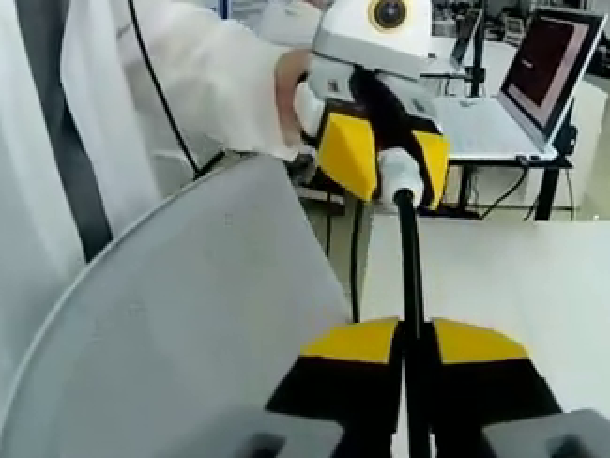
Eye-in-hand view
**Question:** Can you see whether point column 580, row 312 or point column 594, row 117 is farther from the camera? Format: JSON
**Answer:** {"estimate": "point column 594, row 117"}

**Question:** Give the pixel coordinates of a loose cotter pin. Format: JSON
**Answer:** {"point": null}

**Question:** Find an open laptop. Give the pixel, then the depth in cm. Format: JSON
**Answer:** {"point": [547, 66], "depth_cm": 56}

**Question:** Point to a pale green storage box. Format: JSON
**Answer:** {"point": null}

